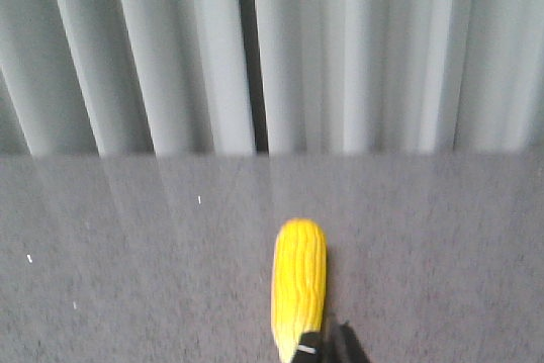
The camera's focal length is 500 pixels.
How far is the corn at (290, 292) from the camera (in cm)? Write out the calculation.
True size ≈ 4.5 cm
Opposite edges: (272, 292), (323, 294)
Apparent size = √((323 − 272)² + (294 − 292)²) = 51 px
Distance from the camera = focal length × true size / apparent size = 500 × 4.5 / 51 = 44.1 cm
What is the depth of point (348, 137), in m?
0.734
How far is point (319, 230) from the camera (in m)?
0.502
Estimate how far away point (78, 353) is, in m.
0.427
